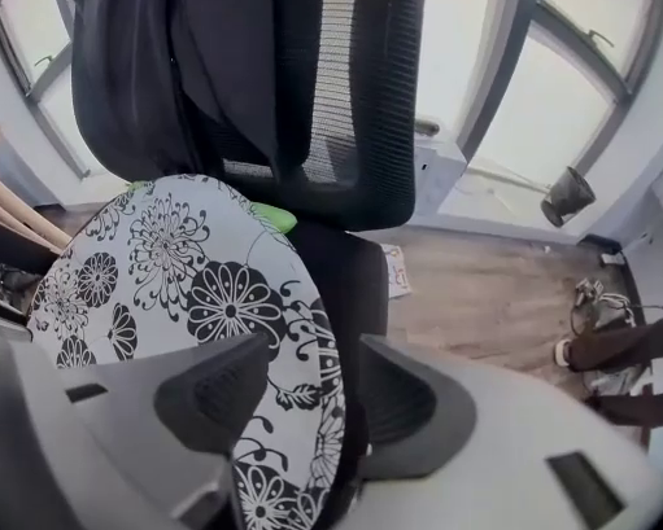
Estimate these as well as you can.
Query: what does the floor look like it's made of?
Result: it looks like wood or a wood-look laminate.
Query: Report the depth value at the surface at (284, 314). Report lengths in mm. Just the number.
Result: 126
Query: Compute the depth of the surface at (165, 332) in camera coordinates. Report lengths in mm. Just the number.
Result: 130
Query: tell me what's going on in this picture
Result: a gripper is reaching toward a black and white floral item resting on a black office chair, in a bright room with windows.
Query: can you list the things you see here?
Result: there's an office chair with dark fabric over its back, a rounded floral-patterned item, something green behind it, windows, a dark cup-like object, some cables, part of a person's leg, and the gripper's two jaws.
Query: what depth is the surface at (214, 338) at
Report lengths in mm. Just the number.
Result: 136
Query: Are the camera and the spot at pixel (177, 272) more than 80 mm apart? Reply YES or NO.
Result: YES
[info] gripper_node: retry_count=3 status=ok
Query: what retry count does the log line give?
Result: the log line gives a retry count of 3.
